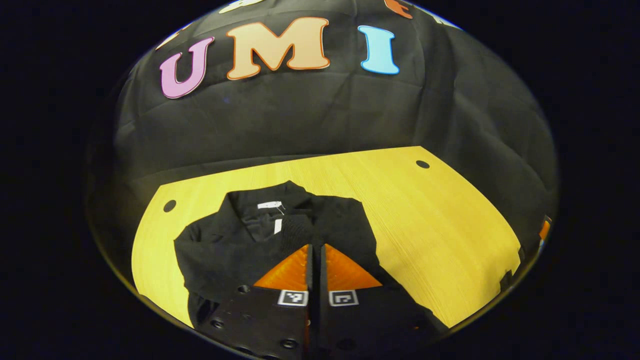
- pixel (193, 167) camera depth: 0.504 m
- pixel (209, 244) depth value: 0.208 m
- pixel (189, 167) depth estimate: 0.497 m
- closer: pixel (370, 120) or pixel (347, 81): pixel (347, 81)
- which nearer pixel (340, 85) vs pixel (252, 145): pixel (340, 85)
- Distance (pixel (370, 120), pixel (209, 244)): 0.646 m
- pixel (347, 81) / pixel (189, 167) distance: 0.719 m
